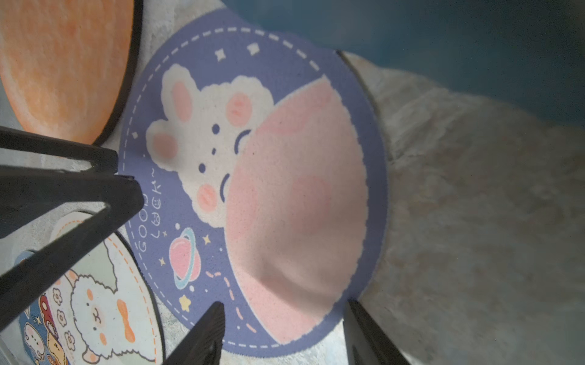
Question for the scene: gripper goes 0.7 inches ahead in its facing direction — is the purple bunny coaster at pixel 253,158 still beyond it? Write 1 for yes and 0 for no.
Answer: 1
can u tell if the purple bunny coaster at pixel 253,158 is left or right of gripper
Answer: left
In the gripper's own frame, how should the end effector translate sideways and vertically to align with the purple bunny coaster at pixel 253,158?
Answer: left by 0.7 inches, up by 2.1 inches
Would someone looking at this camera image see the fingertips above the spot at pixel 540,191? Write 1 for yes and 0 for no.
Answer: 0
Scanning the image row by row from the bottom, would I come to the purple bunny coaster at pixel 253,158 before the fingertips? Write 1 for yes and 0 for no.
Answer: 0
